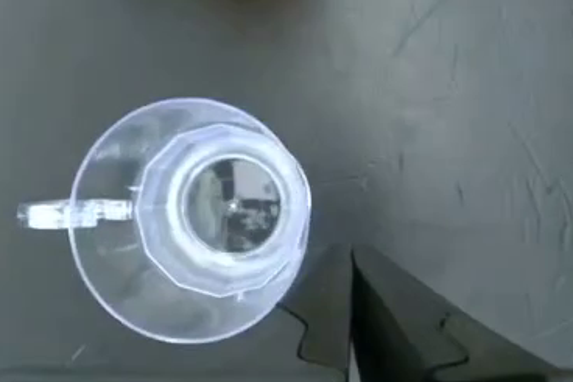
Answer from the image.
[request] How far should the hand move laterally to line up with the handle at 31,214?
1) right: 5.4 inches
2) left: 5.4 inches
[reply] 2
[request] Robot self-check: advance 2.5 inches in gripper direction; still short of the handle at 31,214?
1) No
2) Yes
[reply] 2
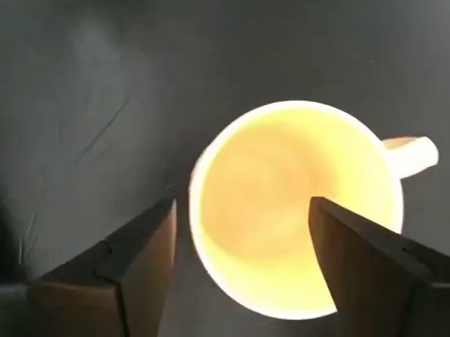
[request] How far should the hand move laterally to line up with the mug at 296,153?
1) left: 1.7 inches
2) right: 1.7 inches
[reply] 2
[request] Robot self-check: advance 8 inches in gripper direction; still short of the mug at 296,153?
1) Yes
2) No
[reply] 2
